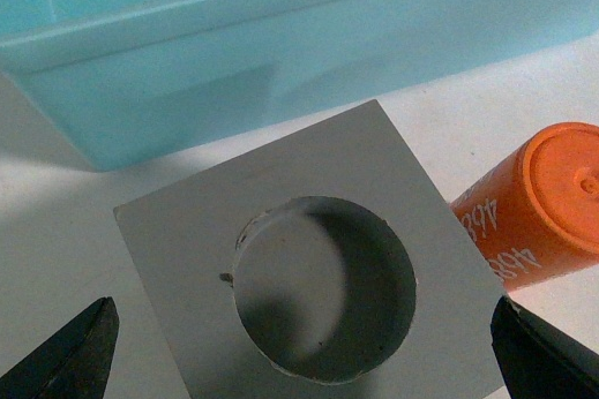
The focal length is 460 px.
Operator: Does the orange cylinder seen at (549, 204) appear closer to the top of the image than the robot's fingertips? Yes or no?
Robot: Yes.
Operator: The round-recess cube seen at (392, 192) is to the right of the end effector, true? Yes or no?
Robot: Yes
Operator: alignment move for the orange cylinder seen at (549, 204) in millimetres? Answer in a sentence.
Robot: Move 80 millimetres to the right and 1 millimetre up.
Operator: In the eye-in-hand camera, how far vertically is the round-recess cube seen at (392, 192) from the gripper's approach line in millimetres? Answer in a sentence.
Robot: Offset is 5 millimetres up.
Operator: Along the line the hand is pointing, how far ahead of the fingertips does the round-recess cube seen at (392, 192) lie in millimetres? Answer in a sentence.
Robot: The round-recess cube seen at (392, 192) is 41 millimetres ahead.
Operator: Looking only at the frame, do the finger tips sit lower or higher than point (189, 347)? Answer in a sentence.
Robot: The finger tips are higher in the frame.
